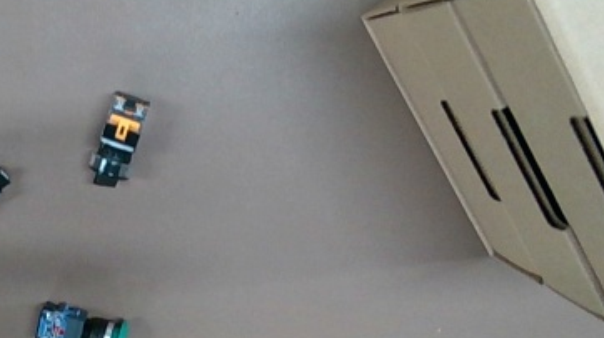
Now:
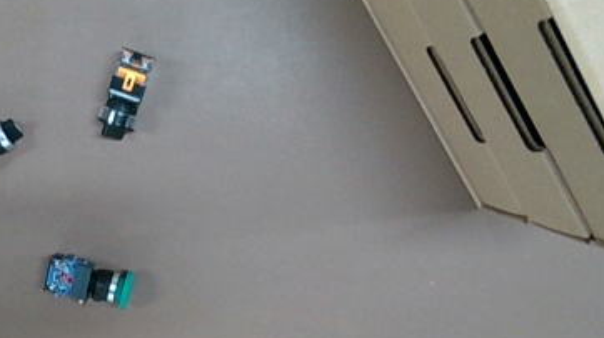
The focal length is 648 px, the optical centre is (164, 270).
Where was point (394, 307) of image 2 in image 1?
out of view
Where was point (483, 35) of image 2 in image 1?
[505, 109]
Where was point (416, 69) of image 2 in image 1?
[428, 115]
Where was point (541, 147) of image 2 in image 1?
[564, 224]
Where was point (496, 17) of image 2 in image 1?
[522, 99]
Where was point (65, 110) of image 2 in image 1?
[55, 155]
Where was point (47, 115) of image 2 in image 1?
[35, 161]
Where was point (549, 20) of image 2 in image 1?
[583, 118]
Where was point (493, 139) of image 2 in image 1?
[510, 201]
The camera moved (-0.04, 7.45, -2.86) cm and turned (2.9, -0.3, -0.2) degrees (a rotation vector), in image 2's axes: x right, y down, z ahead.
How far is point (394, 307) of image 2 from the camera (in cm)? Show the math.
Same point in image 1: out of view, so can't triangulate
Depth by eye ≈ 62.7 cm
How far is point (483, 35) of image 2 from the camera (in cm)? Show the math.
Same point in image 1: (505, 109)
Lens distortion: small
Without the rotation = (505, 109) rotated by (-2.9, 0.3, 0.2) degrees = (506, 144)
Disparity in y = 144 − 35 = 109 px
Pixels from centre = 144 − 270 = -126 px
Depth = (focal length × move down − pixels from centre × move ahead) / disparity = (648 × 7.45 − (-126) × (-2.86)) / 109 = (4827.6 − 360.36) / 109 = 4467.24 / 109 = 41.0 cm
